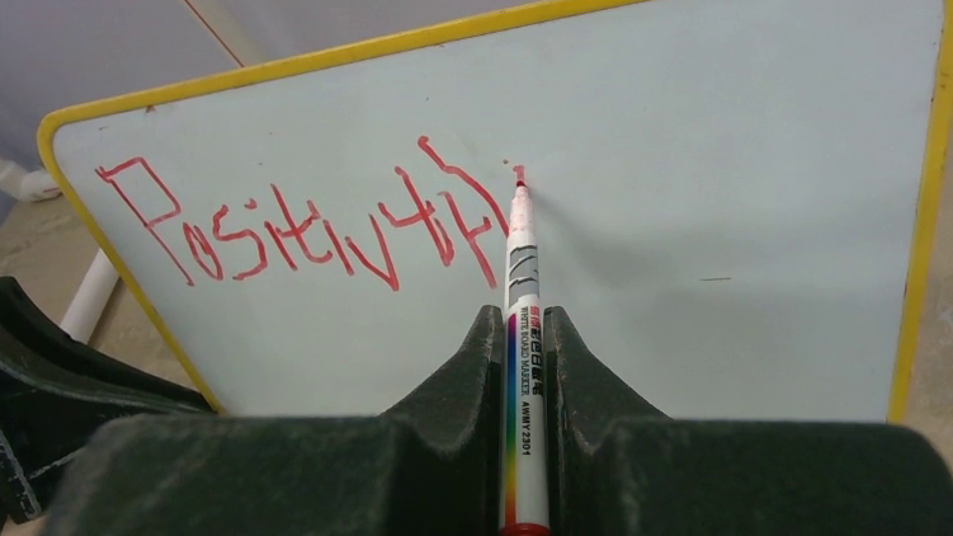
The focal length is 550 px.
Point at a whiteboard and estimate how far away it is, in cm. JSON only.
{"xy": [713, 100], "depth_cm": 18.6}
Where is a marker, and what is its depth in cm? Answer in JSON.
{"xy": [523, 506], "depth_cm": 8.5}
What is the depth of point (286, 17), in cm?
53.1
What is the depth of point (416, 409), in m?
0.08
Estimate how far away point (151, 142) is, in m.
0.24
